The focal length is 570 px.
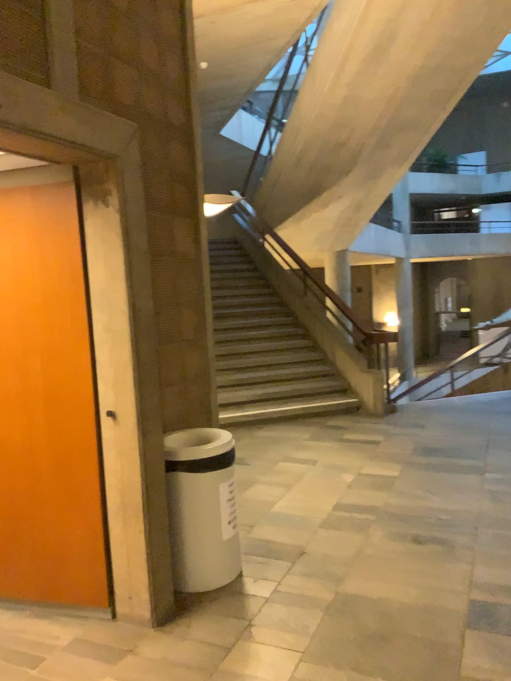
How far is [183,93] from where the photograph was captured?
3514mm

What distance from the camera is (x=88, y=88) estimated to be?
2723 mm

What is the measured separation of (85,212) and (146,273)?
37 cm

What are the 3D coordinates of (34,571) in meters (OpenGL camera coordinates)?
(-1.06, -1.16, -2.75)

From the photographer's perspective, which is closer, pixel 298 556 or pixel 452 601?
pixel 452 601

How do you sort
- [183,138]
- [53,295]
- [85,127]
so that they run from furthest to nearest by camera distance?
[183,138]
[53,295]
[85,127]

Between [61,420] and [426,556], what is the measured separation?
2026mm

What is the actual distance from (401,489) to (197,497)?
1.78 meters

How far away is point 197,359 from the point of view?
3.63 metres

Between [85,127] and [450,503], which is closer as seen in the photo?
[85,127]

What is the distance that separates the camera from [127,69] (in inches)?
120

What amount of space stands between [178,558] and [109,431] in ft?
2.59

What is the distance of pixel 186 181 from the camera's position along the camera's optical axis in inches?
141

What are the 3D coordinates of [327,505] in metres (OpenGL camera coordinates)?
(0.49, -1.15, -3.81)

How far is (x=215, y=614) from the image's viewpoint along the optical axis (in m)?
2.65

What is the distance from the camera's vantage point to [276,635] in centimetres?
246

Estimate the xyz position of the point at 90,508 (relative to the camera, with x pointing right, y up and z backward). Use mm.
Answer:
(-760, -812, -2641)

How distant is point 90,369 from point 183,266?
3.96 feet

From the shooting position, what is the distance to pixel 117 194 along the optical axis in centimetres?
244

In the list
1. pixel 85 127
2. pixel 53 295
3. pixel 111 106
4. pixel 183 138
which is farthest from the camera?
pixel 183 138

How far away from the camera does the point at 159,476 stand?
2.62m

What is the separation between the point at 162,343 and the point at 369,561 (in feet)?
5.71
